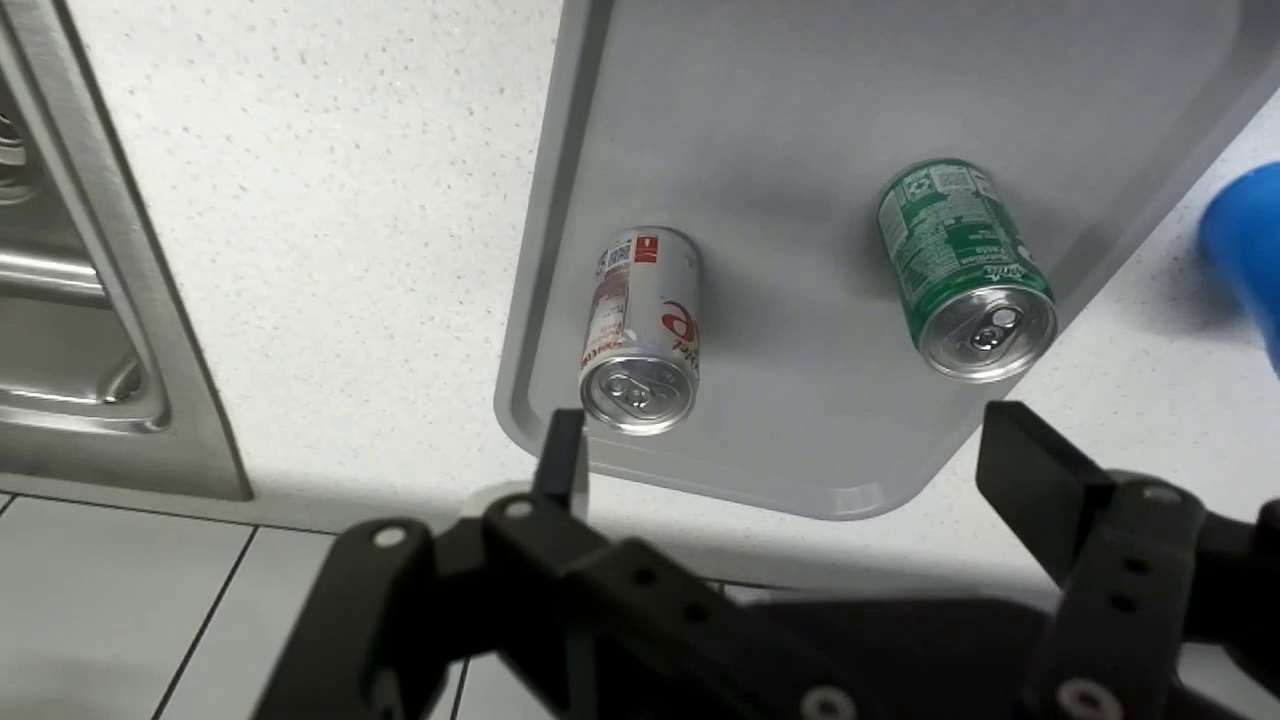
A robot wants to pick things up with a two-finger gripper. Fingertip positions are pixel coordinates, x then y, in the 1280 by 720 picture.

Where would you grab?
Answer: [[563, 341], [719, 356]]

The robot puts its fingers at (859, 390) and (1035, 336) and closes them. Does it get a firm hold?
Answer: No

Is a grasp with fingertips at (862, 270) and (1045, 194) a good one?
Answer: No

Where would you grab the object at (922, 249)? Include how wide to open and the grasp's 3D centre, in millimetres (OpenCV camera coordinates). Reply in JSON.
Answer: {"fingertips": [[882, 323], [1062, 255]], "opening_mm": 78, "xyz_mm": [142, -27, 323]}

